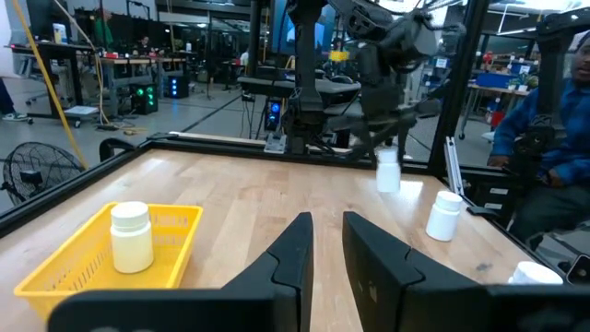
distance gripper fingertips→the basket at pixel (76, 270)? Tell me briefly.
About 295 millimeters.
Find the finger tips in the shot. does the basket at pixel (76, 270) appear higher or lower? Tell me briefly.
The basket at pixel (76, 270) is lower in the shot.
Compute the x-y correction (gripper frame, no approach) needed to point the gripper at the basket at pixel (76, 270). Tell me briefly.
Move 224 millimeters to the left and 134 millimeters down.
